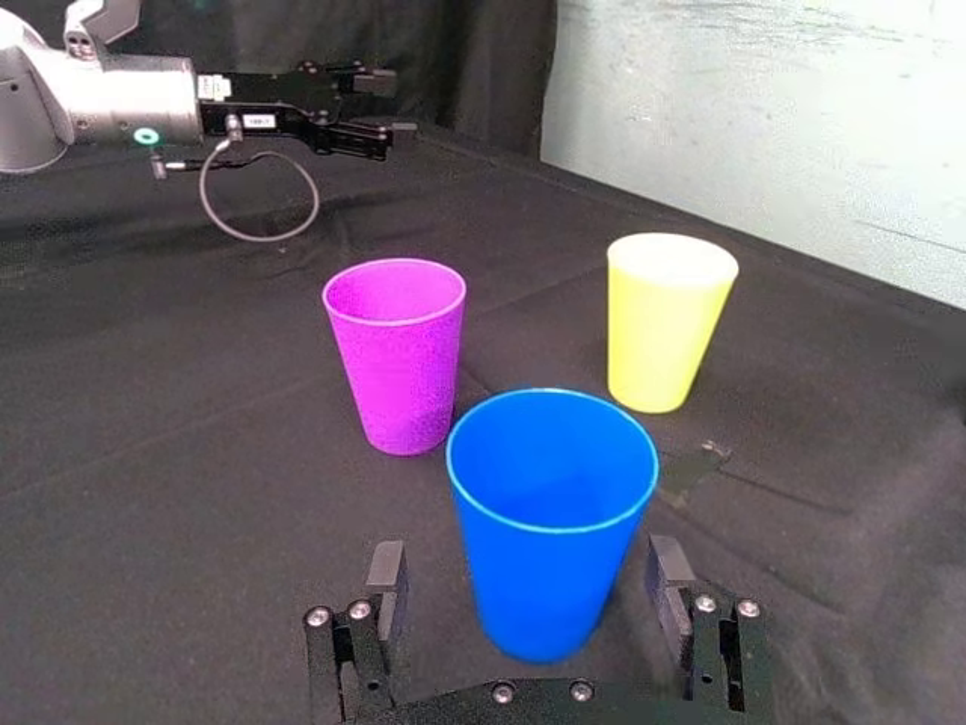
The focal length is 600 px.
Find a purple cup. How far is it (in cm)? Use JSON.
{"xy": [397, 355], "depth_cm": 25.2}
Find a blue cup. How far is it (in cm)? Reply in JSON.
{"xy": [551, 497], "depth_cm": 23.0}
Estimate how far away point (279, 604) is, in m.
0.23
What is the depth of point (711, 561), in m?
0.25
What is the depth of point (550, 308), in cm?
42.1
